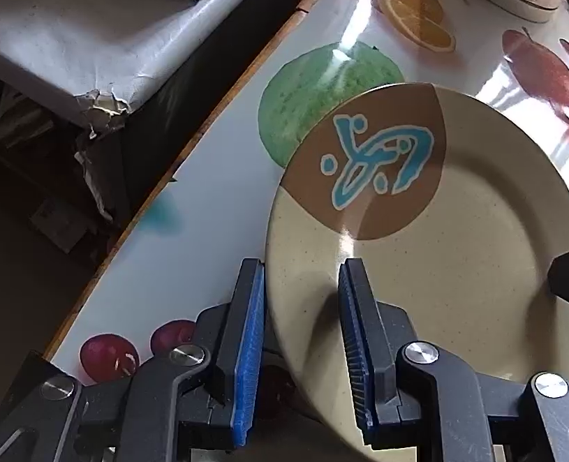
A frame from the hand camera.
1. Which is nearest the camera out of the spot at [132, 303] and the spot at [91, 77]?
the spot at [132, 303]
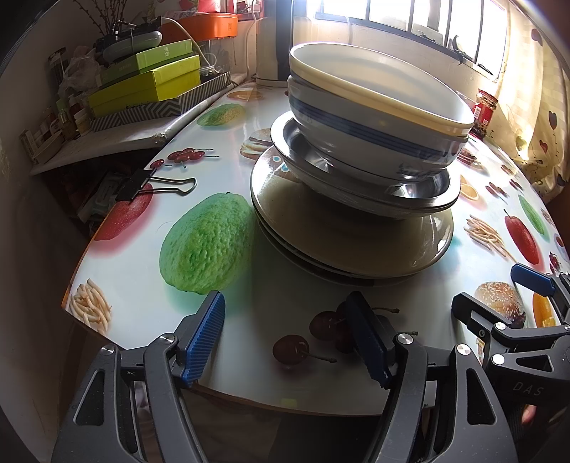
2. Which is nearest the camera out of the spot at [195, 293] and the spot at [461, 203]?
the spot at [195, 293]
